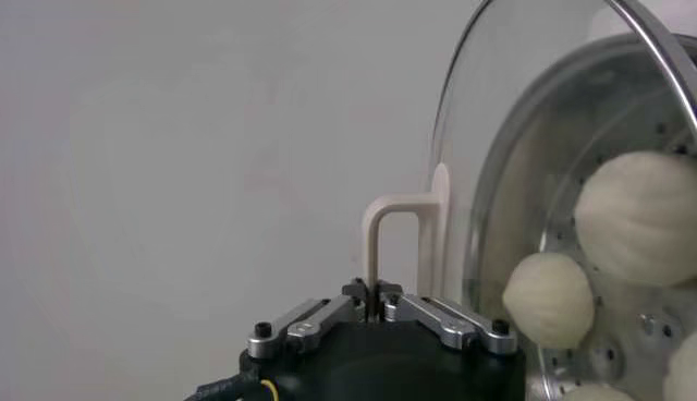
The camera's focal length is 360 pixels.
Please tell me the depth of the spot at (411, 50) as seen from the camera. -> 48.7 cm.
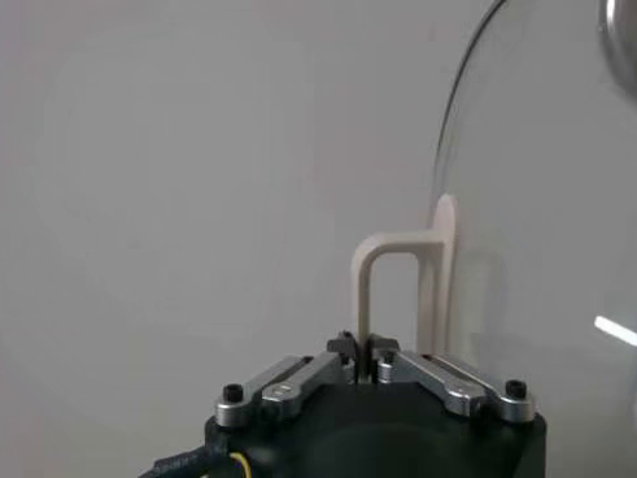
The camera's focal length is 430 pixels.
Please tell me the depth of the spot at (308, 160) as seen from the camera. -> 53.5 cm.
